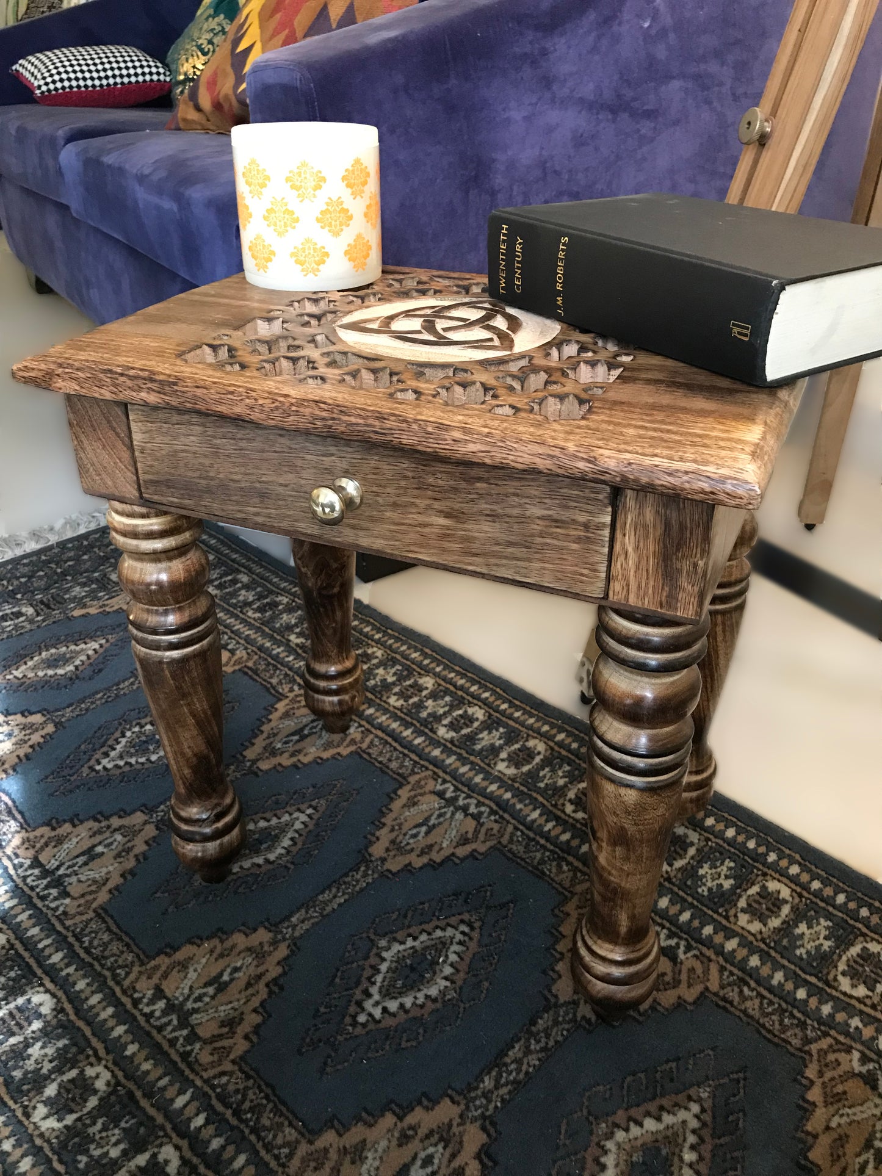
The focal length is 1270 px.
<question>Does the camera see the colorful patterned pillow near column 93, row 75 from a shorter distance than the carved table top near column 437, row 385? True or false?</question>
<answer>false</answer>
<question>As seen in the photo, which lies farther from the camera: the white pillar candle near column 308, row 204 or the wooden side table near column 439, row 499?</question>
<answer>the white pillar candle</answer>
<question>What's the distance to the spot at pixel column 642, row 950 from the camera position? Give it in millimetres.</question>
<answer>917 mm</answer>
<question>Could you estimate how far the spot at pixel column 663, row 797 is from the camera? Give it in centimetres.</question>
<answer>82.4 cm</answer>
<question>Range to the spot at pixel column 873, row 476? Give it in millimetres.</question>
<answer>1933 mm</answer>
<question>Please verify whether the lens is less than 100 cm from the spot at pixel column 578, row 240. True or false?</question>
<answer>true</answer>
